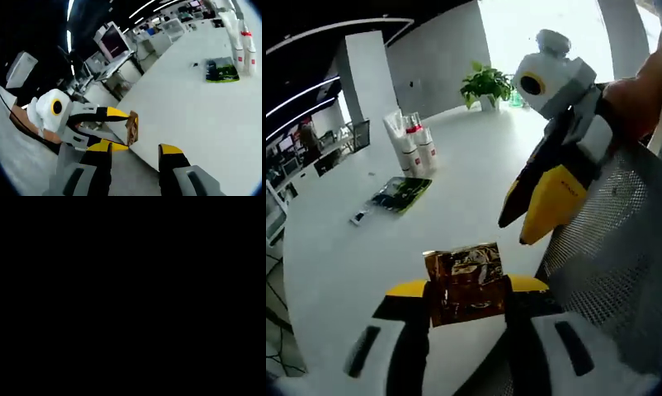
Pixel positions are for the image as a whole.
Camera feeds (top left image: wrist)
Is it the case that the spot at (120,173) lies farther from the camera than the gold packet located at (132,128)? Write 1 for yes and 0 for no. 1
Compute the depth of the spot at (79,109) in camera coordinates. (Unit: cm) The spot at (79,109) sits about 17.5cm away.
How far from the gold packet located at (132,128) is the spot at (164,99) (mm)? Roughly 178mm.
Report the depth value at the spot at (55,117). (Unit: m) Roughly 0.120m from the viewpoint.
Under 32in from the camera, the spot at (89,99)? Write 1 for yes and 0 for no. 0
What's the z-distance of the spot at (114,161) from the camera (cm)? The spot at (114,161) sits about 22.7cm away.
